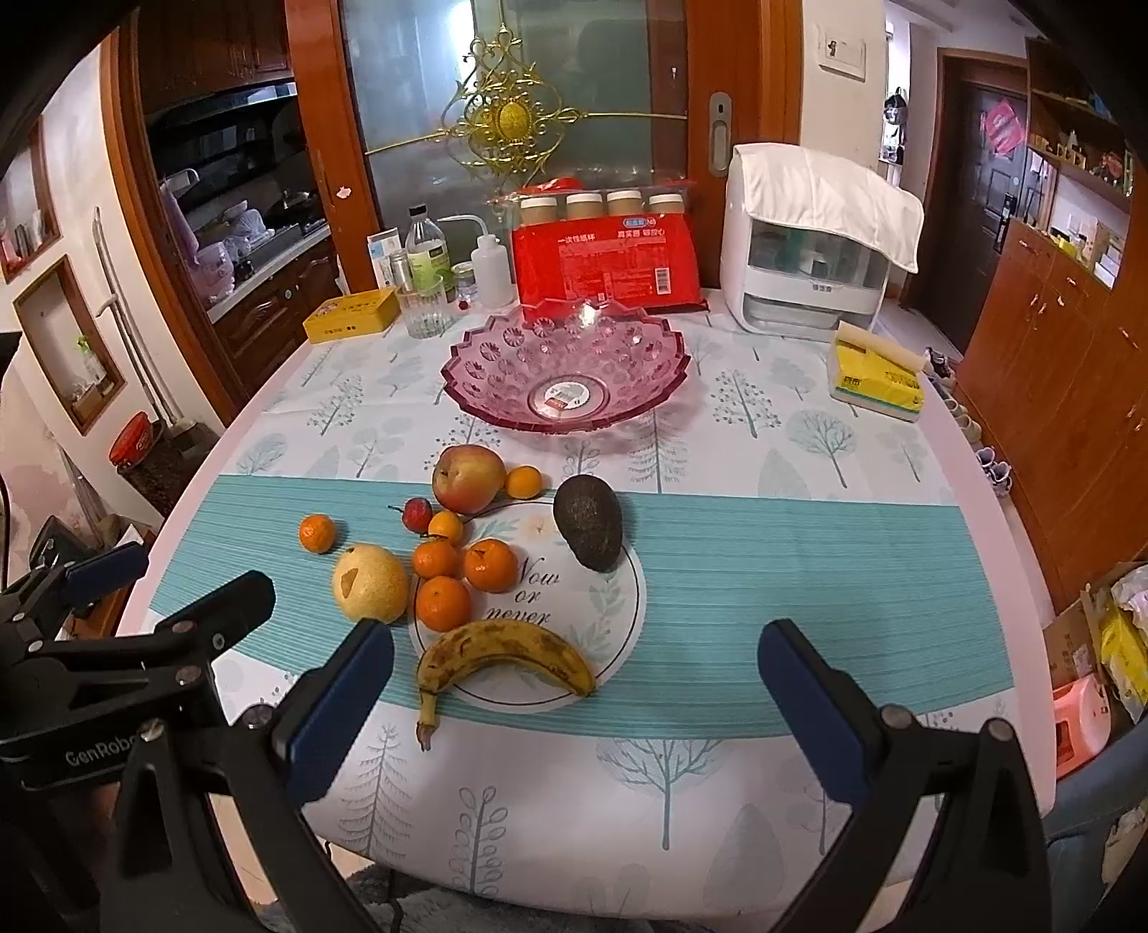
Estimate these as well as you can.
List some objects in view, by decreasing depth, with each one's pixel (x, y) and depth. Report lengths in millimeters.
1. yellow box: [370, 311], 669 mm
2. clear drinking glass: [426, 312], 631 mm
3. red plastic package: [646, 261], 591 mm
4. pink glass bowl: [550, 367], 561 mm
5. yellow tissue pack: [859, 376], 465 mm
6. orange tangerine: [317, 533], 378 mm
7. red apple: [466, 479], 375 mm
8. avocado: [587, 511], 353 mm
9. orange tangerine: [436, 557], 350 mm
10. orange tangerine: [490, 565], 342 mm
11. orange tangerine: [443, 603], 324 mm
12. yellow pear: [369, 582], 314 mm
13. banana: [470, 648], 304 mm

